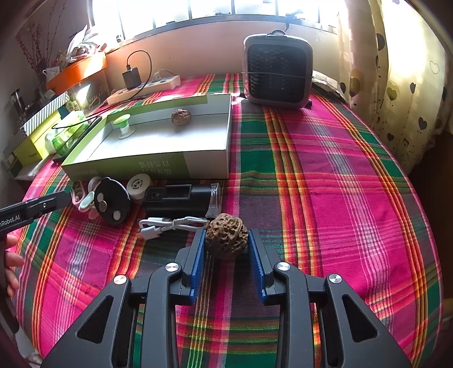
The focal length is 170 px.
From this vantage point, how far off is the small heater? 0.217 metres
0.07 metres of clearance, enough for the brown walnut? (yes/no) Yes
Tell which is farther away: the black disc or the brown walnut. The black disc
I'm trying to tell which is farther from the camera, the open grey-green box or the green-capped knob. The green-capped knob
